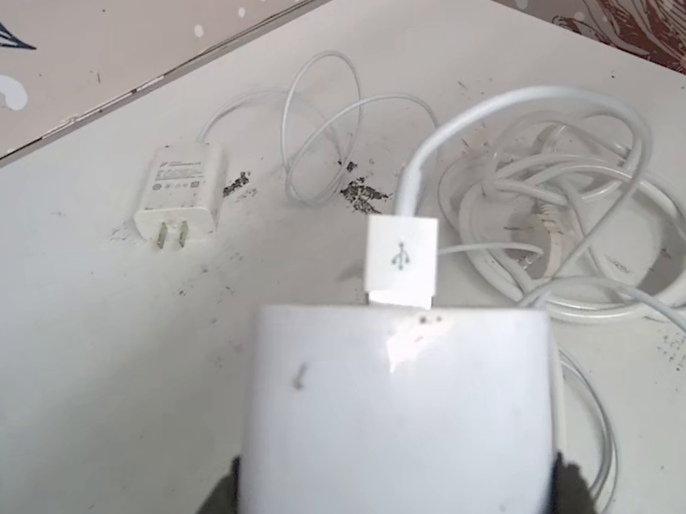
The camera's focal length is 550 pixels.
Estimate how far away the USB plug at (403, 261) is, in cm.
9.3
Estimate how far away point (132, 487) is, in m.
0.243
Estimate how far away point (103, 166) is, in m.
0.391
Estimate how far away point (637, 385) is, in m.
0.273
